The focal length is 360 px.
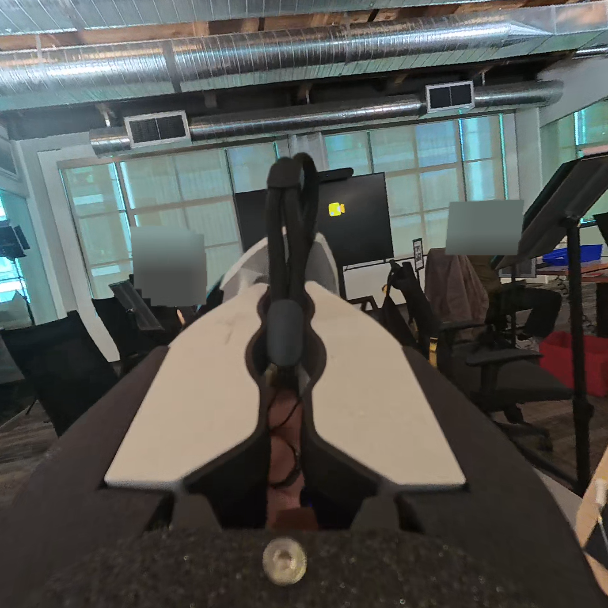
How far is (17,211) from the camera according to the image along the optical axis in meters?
4.314

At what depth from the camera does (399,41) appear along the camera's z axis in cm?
327.4

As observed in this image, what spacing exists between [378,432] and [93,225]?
5762mm

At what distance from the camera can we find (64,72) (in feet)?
9.067

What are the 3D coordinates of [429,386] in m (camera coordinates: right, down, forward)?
(0.029, 0.020, 0.084)

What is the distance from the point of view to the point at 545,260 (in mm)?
2790

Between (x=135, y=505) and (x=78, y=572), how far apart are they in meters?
0.012

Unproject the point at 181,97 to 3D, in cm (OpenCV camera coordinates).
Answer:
(-150.0, -247.8, 433.4)

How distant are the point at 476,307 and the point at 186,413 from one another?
116.15 inches

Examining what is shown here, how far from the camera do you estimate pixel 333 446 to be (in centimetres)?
6.8

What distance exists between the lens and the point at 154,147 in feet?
13.818

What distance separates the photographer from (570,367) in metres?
2.196

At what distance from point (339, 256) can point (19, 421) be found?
3.638 m

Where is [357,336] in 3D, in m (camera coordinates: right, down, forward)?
(0.014, 0.009, 0.099)

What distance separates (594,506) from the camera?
31.1 cm

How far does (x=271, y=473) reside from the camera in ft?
0.555

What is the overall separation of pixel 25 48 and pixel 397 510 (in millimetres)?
4652
